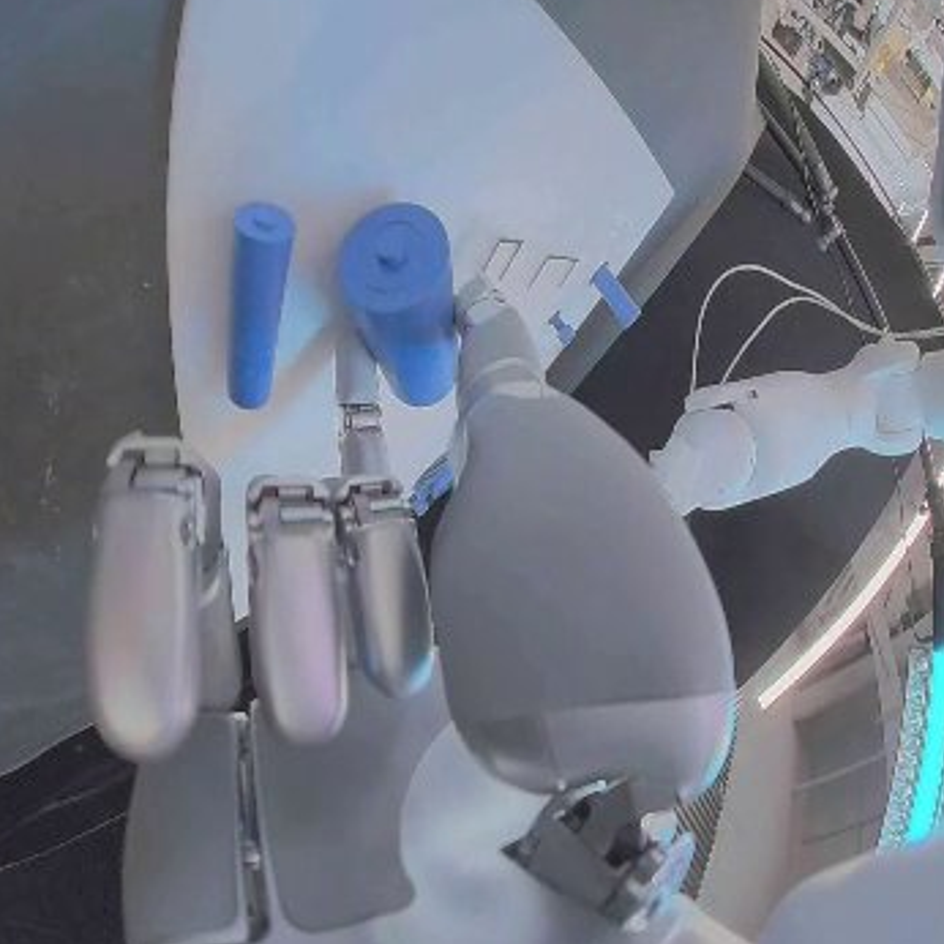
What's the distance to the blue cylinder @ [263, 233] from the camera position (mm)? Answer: Approximately 72 millimeters.
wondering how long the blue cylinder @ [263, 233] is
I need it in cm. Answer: Roughly 4.9 centimeters at its longest.
